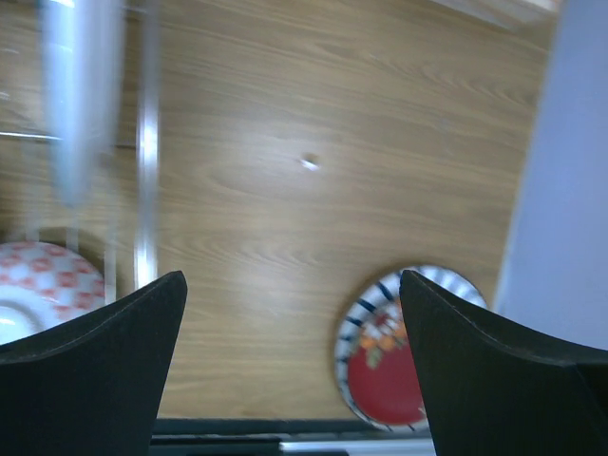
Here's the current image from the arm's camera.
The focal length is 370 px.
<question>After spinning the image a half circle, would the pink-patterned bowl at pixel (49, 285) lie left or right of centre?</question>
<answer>Right.</answer>
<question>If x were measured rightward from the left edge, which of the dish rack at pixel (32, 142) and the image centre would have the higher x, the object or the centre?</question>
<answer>The centre.</answer>
